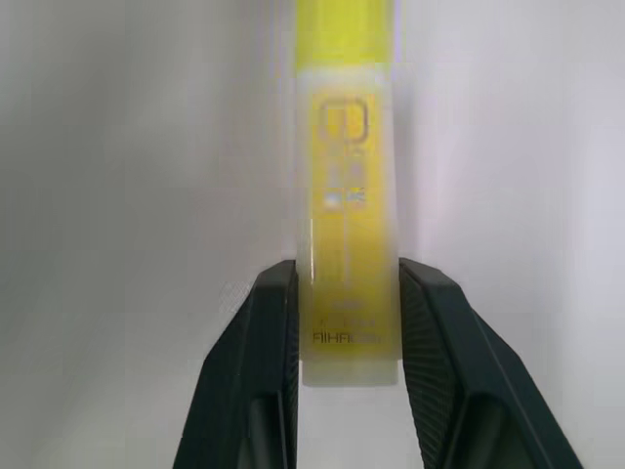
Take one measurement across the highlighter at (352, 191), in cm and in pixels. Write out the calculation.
Real size ≈ 2.0 cm
Edges: (300, 193), (393, 191)
Apparent size = √((393 − 300)² + (193 − 191)²) = 93 px
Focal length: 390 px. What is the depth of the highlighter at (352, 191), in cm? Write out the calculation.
Depth = focal length × real size ÷ apparent size = 390 × 2.0 ÷ 93 = 8.4 cm
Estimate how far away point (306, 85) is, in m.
0.086
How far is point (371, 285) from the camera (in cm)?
8.3
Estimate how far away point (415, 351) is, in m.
0.073
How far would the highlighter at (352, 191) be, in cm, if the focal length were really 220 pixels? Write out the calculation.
Depth = focal length × real size ÷ apparent size = 220 × 2.0 ÷ 93 = 4.7 cm
